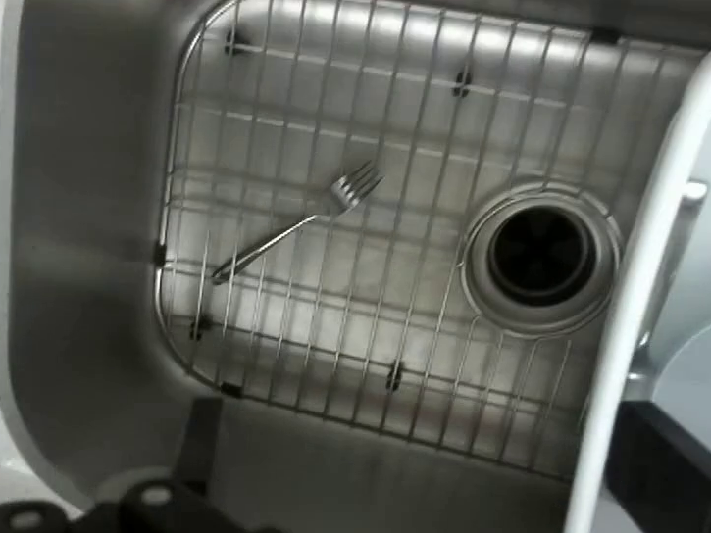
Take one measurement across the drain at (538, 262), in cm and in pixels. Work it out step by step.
Real span ≈ 12.8 cm
Endpoints: (513, 332), (566, 185)
Span in the image = √((566 − 513)² + (332 − 185)²) = 156 px
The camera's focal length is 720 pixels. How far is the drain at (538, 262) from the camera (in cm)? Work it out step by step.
Distance from the camera = focal length × real span / span in the image = 720 × 12.8 / 156 = 59.1 cm
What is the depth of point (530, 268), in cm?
61.7
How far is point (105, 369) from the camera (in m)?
0.616
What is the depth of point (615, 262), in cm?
58.4
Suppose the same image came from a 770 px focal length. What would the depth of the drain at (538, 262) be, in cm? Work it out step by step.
Distance from the camera = focal length × real span / span in the image = 770 × 12.8 / 156 = 63.2 cm
